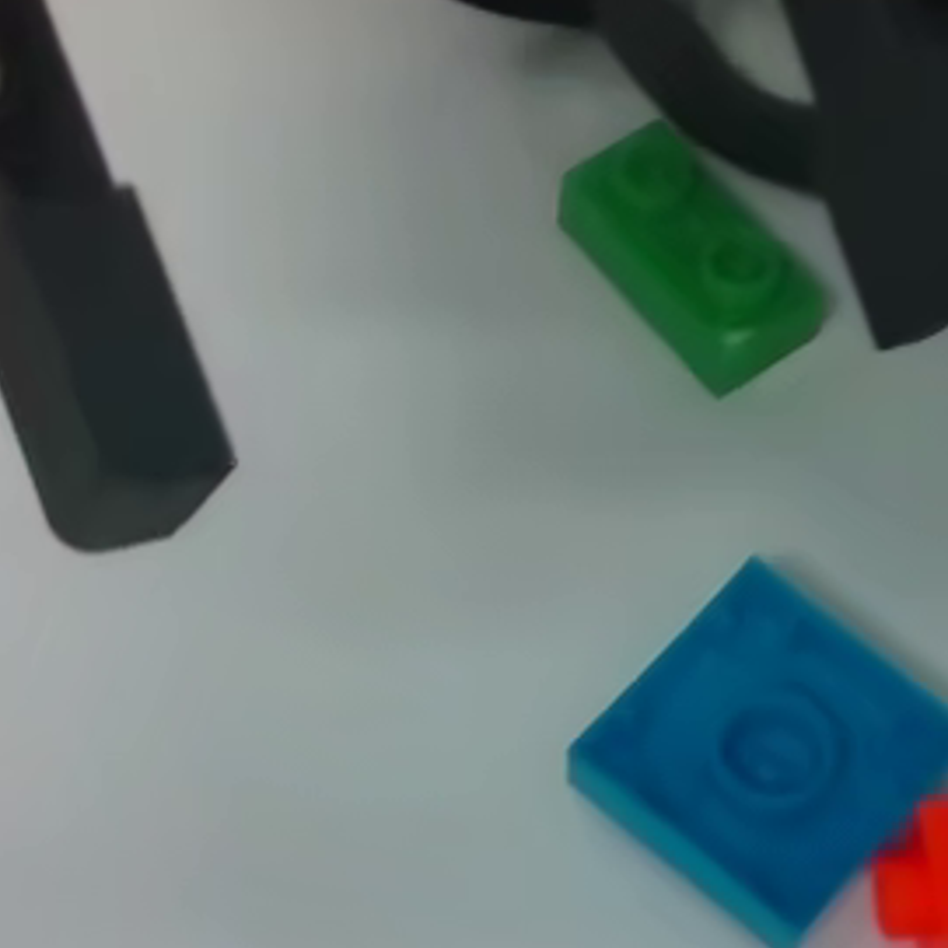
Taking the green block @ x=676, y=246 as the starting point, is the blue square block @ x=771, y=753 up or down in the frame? down
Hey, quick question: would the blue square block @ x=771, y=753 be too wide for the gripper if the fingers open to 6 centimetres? no
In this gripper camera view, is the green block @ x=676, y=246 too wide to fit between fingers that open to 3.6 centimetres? no
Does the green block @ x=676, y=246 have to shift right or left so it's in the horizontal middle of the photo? left
